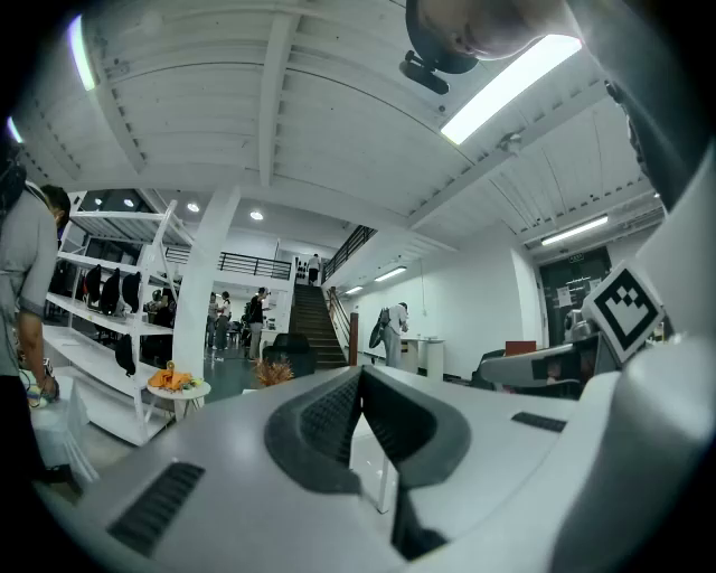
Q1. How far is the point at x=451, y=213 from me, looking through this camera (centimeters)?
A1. 219.3 centimeters.

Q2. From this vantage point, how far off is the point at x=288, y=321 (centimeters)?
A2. 302.9 centimeters.

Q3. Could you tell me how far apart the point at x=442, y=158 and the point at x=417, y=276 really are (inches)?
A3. 106.8 inches.

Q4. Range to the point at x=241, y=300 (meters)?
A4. 5.445 meters.

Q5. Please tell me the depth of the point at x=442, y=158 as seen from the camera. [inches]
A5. 54.0 inches.

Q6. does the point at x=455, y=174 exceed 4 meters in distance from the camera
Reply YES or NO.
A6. NO.

